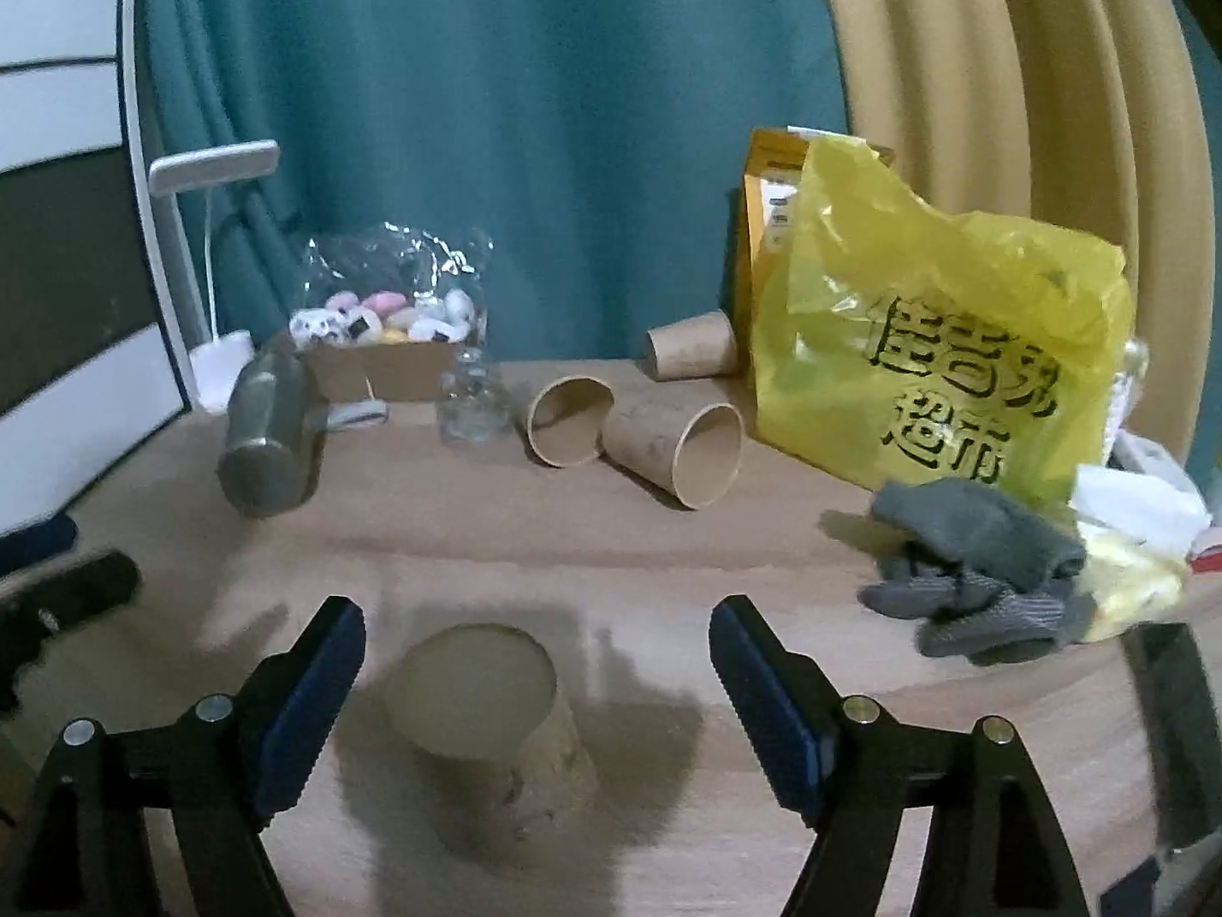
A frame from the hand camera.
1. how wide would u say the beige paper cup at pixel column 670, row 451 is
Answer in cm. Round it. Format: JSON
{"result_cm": 6}
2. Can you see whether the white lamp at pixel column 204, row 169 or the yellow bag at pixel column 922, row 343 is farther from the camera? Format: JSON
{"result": "white lamp"}
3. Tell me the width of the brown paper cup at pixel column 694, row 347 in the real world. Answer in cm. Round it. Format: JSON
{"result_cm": 6}
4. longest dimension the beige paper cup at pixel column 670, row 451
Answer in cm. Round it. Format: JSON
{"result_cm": 10}
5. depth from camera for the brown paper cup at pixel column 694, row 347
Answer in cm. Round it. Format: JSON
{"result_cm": 49}
